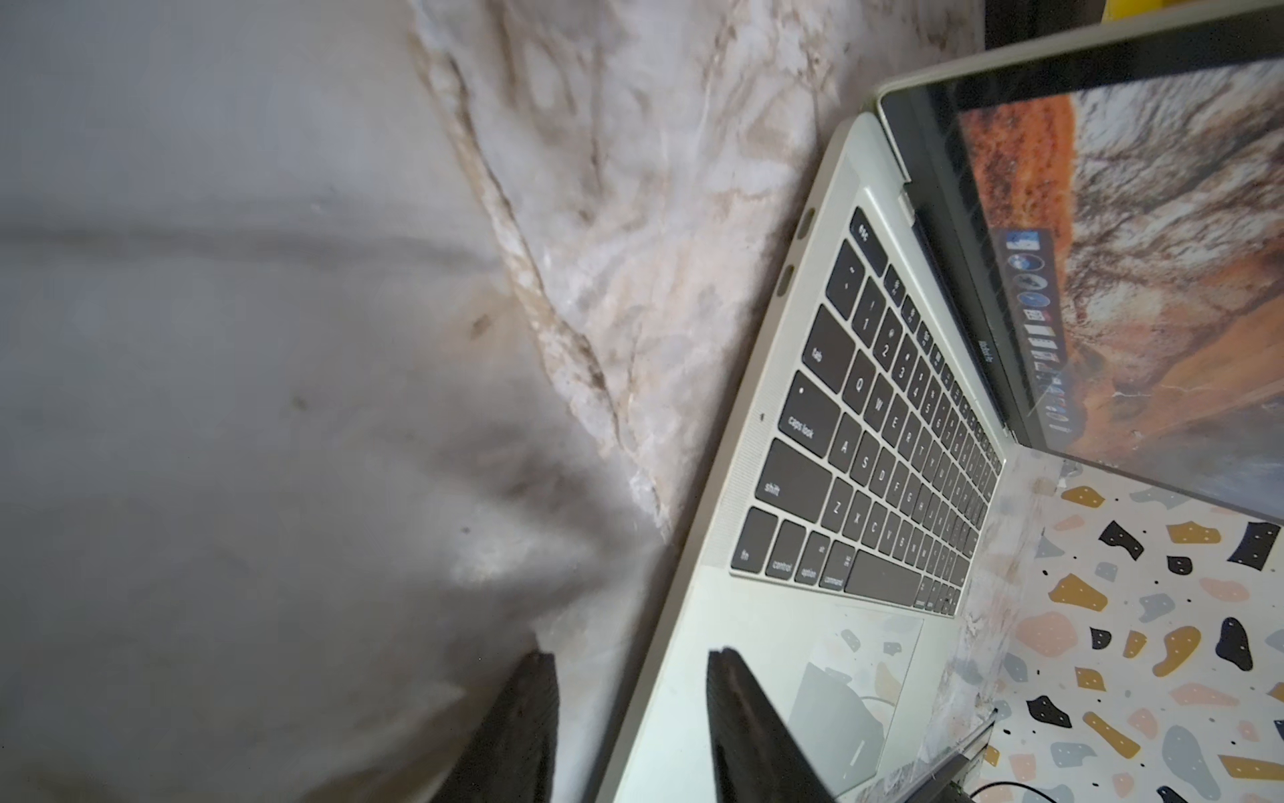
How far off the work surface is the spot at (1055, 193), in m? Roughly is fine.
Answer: 0.04 m
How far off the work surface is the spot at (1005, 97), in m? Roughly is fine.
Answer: 0.03 m
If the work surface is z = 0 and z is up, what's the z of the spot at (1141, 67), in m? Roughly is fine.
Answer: 0.06 m
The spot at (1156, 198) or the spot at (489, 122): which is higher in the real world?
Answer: The spot at (1156, 198)
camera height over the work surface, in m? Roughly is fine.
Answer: 0.07 m
